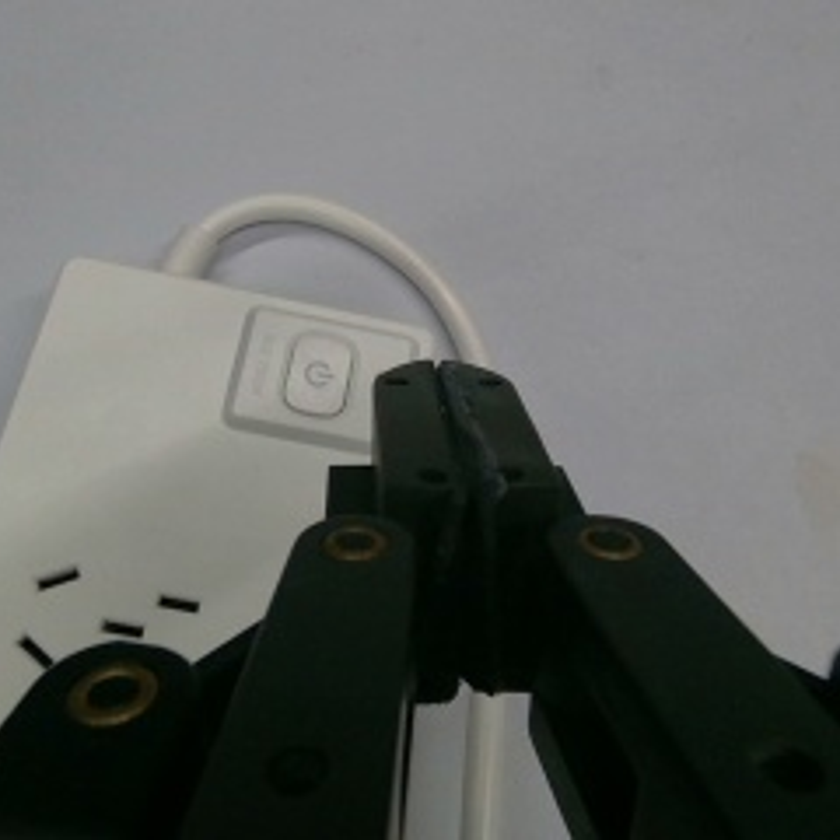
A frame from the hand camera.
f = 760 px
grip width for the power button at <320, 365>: 13 mm
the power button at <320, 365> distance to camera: 164 mm
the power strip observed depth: 159 mm
